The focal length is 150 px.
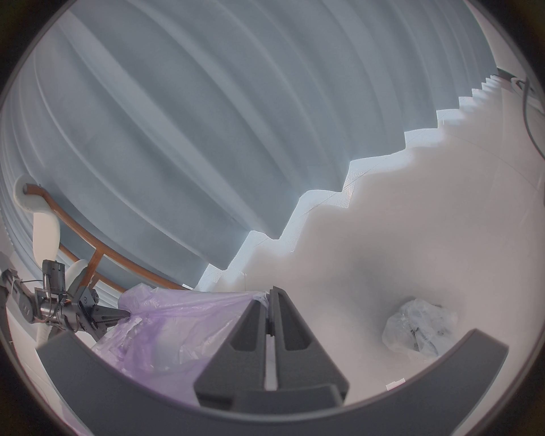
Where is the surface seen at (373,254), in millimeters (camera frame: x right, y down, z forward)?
(185, 65, 231)

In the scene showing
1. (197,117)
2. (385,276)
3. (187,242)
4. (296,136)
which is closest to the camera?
(385,276)

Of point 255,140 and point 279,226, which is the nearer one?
point 255,140

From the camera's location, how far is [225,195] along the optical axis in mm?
335

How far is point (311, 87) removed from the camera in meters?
0.233

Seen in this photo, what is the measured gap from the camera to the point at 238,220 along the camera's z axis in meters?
0.447

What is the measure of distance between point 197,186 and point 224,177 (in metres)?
0.131

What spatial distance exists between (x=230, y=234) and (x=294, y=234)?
19.5 centimetres

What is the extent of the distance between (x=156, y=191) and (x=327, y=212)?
1.410 ft

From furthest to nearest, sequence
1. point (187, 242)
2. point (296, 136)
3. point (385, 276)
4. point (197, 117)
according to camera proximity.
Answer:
point (187, 242)
point (296, 136)
point (197, 117)
point (385, 276)

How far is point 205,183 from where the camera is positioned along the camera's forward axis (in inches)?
12.80

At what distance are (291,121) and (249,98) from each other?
0.101 meters

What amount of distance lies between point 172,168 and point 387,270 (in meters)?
0.506

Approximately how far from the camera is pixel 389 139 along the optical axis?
29.8 centimetres

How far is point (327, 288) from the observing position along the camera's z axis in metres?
0.252

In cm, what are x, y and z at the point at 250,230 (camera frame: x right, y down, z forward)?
(-7.0, 3.9, 48.1)

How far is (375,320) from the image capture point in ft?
0.551

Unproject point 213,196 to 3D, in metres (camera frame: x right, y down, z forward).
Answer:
(-0.160, -0.060, 0.387)

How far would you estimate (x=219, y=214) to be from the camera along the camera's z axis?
0.414 meters

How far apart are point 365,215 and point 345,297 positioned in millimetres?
174

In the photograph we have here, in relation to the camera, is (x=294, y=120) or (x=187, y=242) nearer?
(x=294, y=120)

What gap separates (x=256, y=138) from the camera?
0.323 metres

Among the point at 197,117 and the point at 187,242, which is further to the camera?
the point at 187,242
